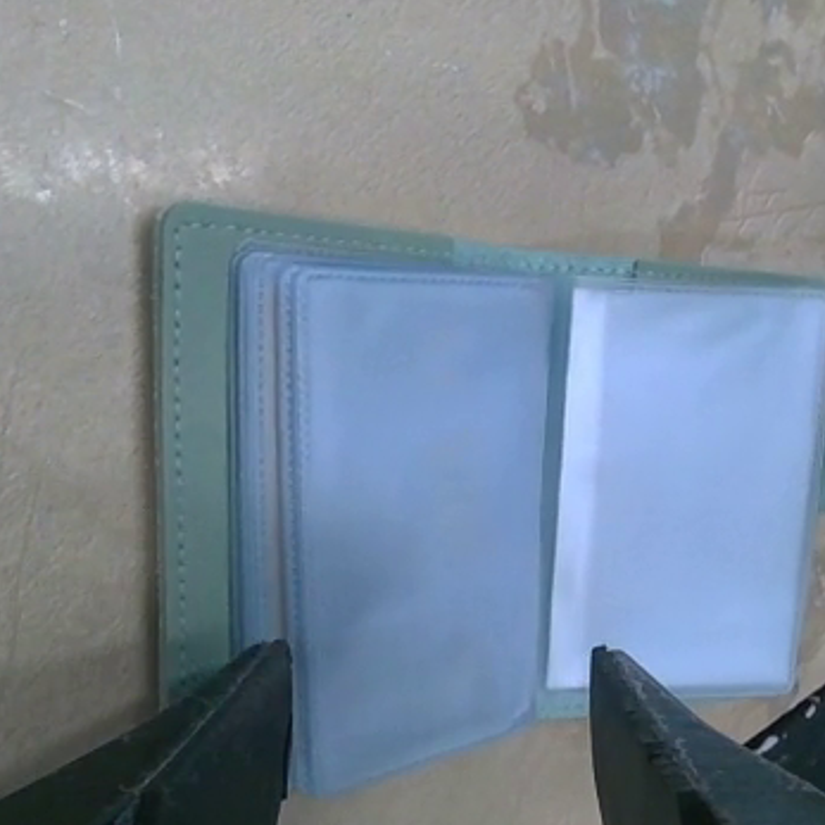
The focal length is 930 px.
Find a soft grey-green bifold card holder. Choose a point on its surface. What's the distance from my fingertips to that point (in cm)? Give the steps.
Where the fingertips would meet: at (436, 665), depth ≈ 14.8 cm
Soft grey-green bifold card holder: at (455, 467), depth ≈ 16.9 cm
Forward = object depth - fingertip depth = 16.9 - 14.8 = 2.1 cm
Right of the fingertips ≈ 0.2 cm
Down from the fingertips ≈ -3.2 cm
Total distance = √(forward² + right² + down²) = √(2.1² + 0.2² + (-3.2)²) = 3.8 cm
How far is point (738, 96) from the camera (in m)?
0.230
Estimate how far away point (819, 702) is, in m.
0.307
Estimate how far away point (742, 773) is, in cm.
9.3
